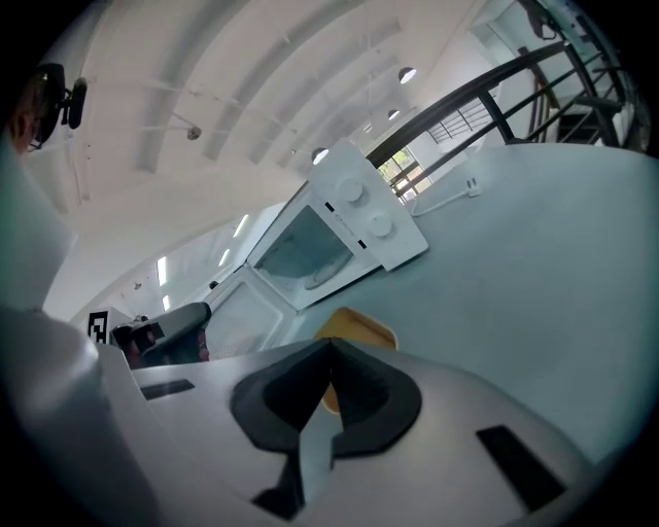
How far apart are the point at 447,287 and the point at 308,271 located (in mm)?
531

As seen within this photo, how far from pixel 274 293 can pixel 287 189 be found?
507.1cm

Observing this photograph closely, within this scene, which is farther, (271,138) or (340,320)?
(271,138)

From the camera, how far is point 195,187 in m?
2.28

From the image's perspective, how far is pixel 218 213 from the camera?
2.58 metres

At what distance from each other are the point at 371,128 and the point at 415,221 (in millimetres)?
6692

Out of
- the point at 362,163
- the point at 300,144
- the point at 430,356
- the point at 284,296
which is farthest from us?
the point at 300,144

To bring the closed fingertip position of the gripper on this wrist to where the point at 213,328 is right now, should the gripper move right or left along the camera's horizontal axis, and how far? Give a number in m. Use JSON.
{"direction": "left", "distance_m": 0.290}

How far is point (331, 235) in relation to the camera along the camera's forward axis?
623mm

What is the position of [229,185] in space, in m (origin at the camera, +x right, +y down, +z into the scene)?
(-2.344, -1.815, 2.987)

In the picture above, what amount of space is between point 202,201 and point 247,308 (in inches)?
126.98

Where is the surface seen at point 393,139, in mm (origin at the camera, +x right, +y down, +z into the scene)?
(283, -570, 570)

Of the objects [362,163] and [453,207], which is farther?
[453,207]

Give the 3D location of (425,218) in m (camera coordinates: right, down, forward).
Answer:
(0.260, -0.127, 0.384)

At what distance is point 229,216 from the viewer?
2765 mm

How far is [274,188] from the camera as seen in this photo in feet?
13.78

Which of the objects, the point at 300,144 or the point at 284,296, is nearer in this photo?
the point at 284,296

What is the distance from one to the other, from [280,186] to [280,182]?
0.584 ft

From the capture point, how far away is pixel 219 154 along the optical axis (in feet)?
9.18

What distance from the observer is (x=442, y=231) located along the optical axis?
29.4 centimetres

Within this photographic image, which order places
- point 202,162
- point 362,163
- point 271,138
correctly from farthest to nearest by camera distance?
point 271,138 > point 202,162 > point 362,163

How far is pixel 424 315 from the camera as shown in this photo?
19.4 centimetres

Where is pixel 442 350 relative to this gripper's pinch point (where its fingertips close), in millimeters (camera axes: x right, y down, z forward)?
(130, 42, 33)

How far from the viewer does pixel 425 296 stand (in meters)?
0.22

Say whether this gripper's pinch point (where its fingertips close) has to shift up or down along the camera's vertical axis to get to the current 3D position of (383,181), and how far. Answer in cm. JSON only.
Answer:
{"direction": "up", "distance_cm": 18.6}

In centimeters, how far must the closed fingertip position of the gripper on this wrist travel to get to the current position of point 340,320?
18.5

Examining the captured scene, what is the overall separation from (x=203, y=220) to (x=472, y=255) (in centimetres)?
331.9
